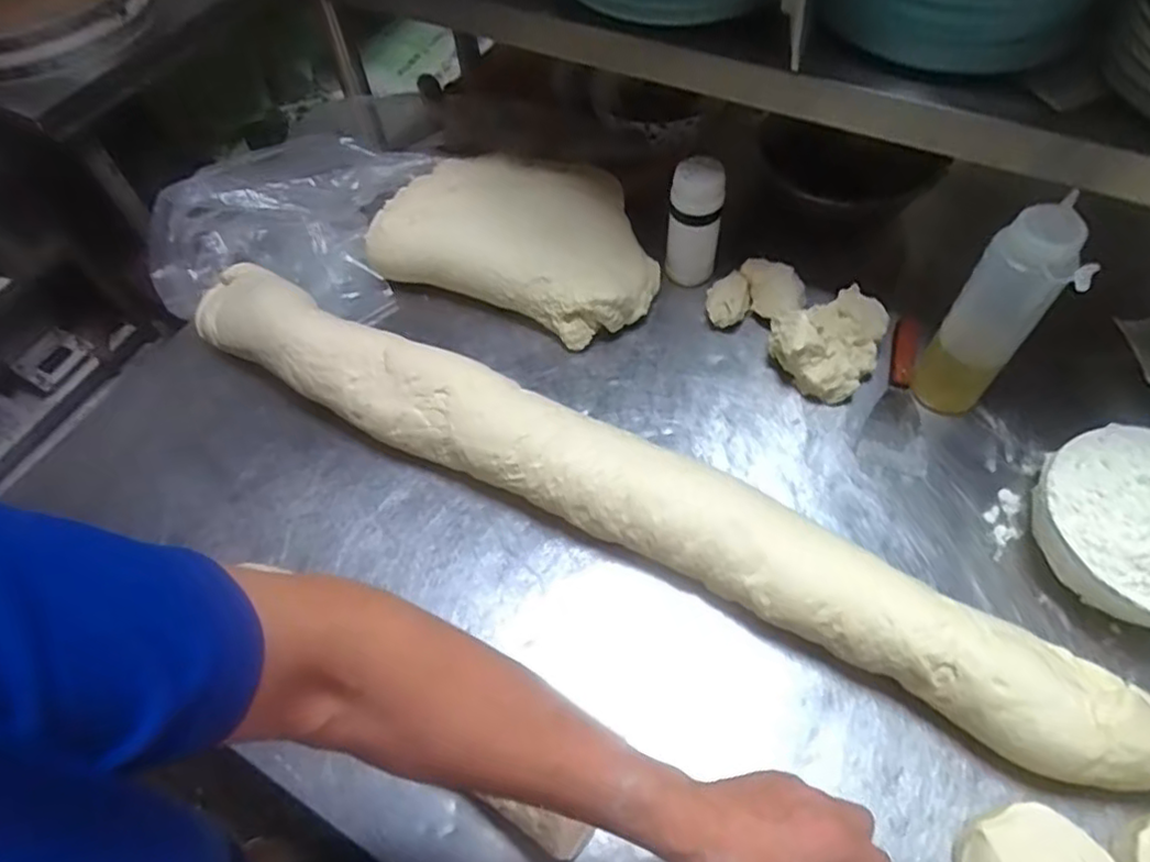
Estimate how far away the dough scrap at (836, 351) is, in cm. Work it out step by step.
Opposite edges: (773, 360), (888, 313)
Real size ≈ 14.1 cm
Size in the image = sqrt((888 - 773)^2 + (360 - 313)^2) = 124 px
Focal length ≈ 690 px
Distance = focal length * real size / size in the image = 690 * 14.1 / 124 = 78.5 cm
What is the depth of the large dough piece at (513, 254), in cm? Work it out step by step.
Opposite edges: (399, 190), (659, 291)
Real size ≈ 36.2 cm
Size in the image = sqrt((659 - 399)^2 + (291 - 190)^2) = 279 px
Distance = focal length * real size / size in the image = 690 * 36.2 / 279 = 89.5 cm
